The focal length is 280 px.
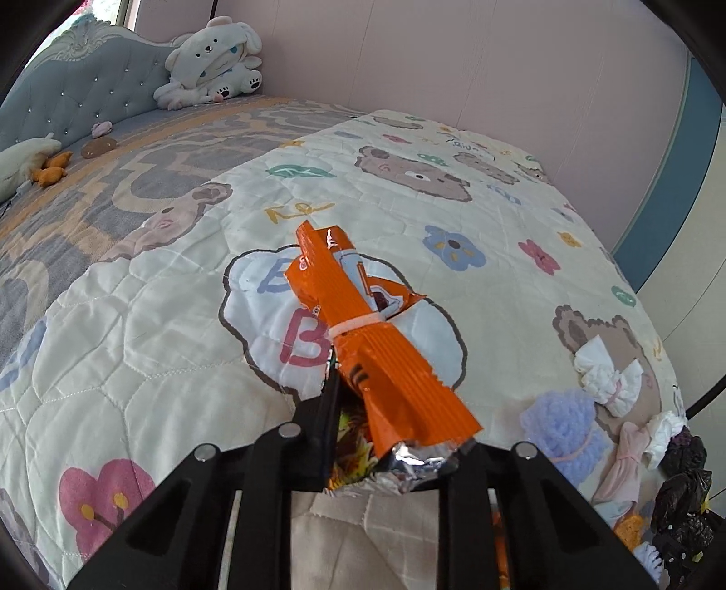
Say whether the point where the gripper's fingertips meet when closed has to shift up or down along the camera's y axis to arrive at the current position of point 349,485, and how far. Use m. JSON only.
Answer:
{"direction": "down", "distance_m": 0.018}

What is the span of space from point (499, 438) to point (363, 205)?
0.942ft

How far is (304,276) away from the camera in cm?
13.3

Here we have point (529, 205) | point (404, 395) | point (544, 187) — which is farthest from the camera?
point (544, 187)

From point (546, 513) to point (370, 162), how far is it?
0.53 meters

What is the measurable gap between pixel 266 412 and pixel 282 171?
1.179 feet

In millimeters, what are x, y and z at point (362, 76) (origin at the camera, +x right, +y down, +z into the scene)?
(-5, -1246, 1108)

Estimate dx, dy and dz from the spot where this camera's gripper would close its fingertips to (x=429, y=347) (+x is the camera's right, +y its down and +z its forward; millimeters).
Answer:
(48, -7, 64)

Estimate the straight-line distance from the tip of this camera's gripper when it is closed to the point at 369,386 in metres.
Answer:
0.05

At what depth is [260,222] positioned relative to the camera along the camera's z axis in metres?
0.26

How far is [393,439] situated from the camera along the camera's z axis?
0.07 m

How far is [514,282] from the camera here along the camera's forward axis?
0.28 metres

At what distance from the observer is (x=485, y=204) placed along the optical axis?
0.45 m

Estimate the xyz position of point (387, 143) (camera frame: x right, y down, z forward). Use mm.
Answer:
(62, -427, 630)

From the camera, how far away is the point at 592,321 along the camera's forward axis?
10.54 inches

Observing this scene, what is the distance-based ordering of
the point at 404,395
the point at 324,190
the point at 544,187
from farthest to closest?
the point at 544,187 > the point at 324,190 > the point at 404,395

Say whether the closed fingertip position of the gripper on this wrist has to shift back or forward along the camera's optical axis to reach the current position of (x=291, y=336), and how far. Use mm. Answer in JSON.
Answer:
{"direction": "forward", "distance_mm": 45}

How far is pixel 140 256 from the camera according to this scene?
0.19 metres

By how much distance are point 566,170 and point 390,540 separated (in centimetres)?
168.2

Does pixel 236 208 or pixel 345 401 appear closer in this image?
pixel 345 401

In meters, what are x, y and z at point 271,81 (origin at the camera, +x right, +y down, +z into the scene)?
(-0.567, -1.399, 1.216)

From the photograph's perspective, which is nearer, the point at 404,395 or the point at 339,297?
the point at 404,395

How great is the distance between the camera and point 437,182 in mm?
463

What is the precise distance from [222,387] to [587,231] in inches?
33.57

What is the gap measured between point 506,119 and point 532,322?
4.511 ft

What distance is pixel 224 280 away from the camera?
0.20 metres

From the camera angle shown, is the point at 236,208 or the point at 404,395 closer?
the point at 404,395
